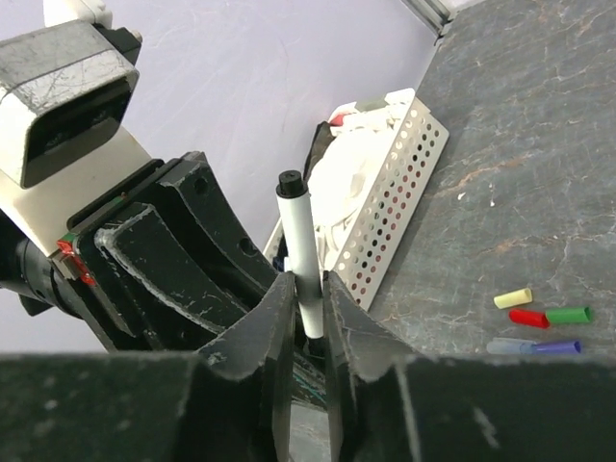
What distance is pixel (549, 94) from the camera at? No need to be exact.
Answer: 44 cm
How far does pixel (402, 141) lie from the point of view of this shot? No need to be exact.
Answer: 51 cm
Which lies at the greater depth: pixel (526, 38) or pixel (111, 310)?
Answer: pixel (526, 38)
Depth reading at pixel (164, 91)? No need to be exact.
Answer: 57 cm
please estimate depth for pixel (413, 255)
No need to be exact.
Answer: 51 cm
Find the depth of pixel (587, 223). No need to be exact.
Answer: 35 cm
